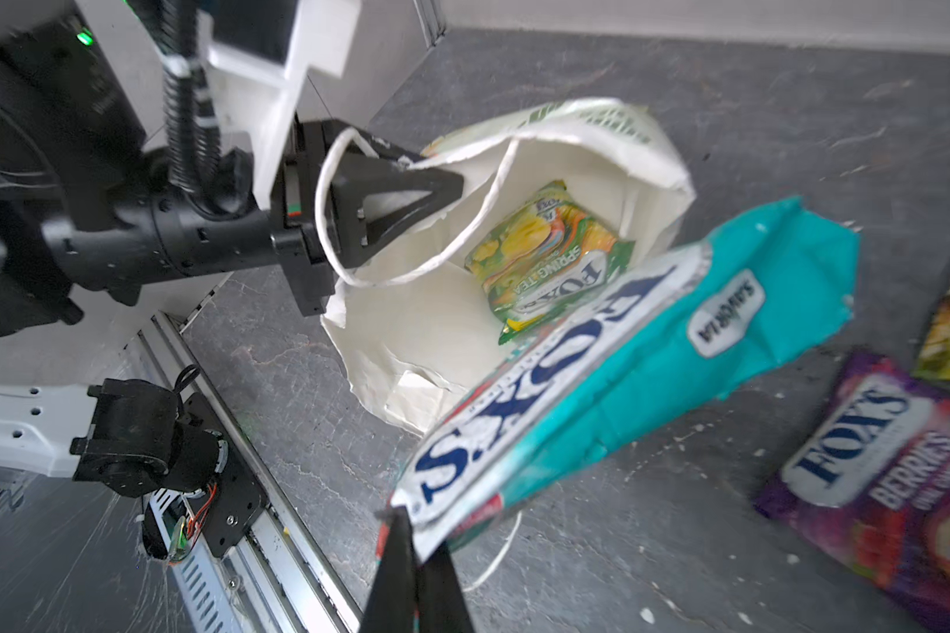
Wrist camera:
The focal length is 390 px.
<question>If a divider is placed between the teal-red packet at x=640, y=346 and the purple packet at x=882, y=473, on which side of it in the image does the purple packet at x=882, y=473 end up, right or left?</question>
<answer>right</answer>
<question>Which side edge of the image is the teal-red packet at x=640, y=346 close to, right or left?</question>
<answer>right</answer>
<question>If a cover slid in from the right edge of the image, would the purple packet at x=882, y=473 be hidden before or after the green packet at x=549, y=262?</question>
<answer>before</answer>
